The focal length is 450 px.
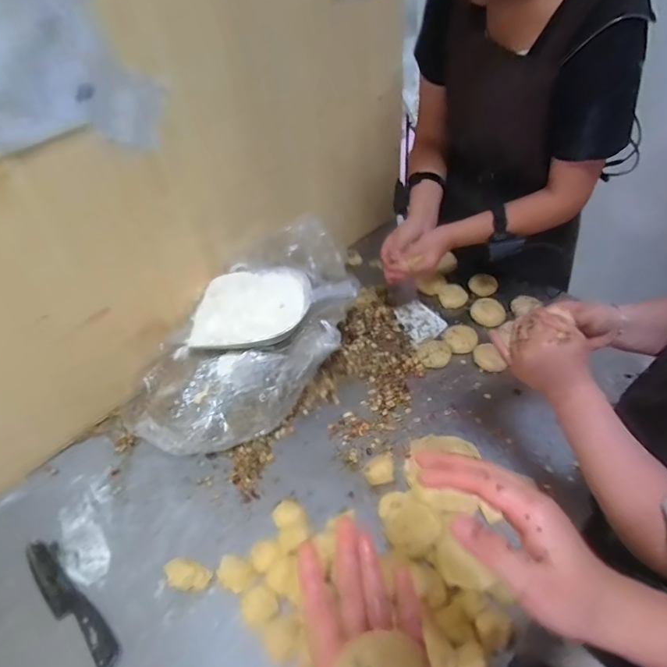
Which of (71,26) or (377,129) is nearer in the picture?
(71,26)

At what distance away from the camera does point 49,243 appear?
2.289 feet

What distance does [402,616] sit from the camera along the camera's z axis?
296 millimetres

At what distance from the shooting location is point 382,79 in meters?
1.018

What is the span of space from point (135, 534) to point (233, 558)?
177 mm

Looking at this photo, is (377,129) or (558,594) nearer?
(558,594)

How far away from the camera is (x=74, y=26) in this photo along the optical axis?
2.017 ft

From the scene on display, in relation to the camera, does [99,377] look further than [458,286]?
No

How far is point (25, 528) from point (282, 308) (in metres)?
0.558

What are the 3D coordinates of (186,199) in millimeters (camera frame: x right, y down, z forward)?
(-254, -229, 821)

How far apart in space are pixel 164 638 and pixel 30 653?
0.179 metres

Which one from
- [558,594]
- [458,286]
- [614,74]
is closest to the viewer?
[558,594]

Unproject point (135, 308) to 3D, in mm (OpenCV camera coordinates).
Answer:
(-356, -41, 839)

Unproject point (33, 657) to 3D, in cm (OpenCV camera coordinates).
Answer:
(-40.4, 43.8, 59.1)

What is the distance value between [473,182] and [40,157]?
2.474 feet

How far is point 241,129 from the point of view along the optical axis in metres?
0.850

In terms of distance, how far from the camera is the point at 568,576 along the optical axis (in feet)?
0.825

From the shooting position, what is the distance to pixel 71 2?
60.3 cm

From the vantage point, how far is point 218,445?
75.8 cm

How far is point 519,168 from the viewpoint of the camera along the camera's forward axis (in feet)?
2.768

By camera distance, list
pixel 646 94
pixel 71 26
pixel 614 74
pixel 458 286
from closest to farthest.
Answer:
pixel 71 26
pixel 614 74
pixel 458 286
pixel 646 94

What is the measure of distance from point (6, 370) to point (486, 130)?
35.97 inches

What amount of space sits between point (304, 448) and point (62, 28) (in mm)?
668
